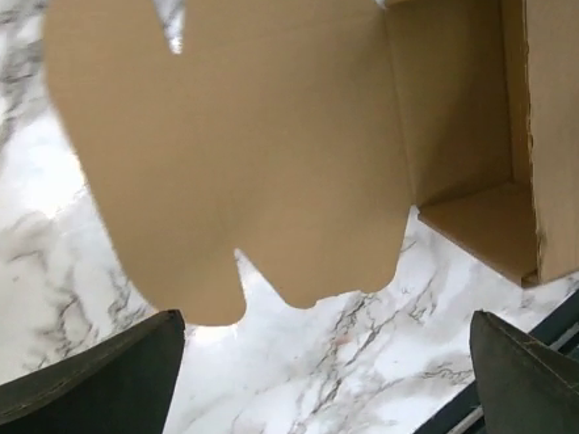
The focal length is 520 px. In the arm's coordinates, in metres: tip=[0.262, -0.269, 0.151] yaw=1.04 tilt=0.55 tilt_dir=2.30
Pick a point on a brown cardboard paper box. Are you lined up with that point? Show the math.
Brown cardboard paper box: at (490, 100)
Where the gripper would land: (288, 204)
Error right in the picture ≈ 0.109 m
Error up in the picture ≈ 0.053 m
Picture right, in the arm's axes = (cos(yaw), sin(yaw)) = (cos(1.04), sin(1.04)) = (0.506, 0.862)
Picture up, in the arm's axes = (-sin(yaw), cos(yaw)) = (-0.862, 0.506)
Move = error right × picture right + error up × picture up = 0.109 × (0.506, 0.862) + 0.053 × (-0.862, 0.506) = (0.009, 0.121) m
New position = tip + move = (0.262, -0.269) + (0.009, 0.121) = (0.271, -0.148) m
Distance to move = √(0.009² + 0.121²) = 0.121 m
Lined up (within 0.02 m)? 0.121 ≥ 0.02, so no
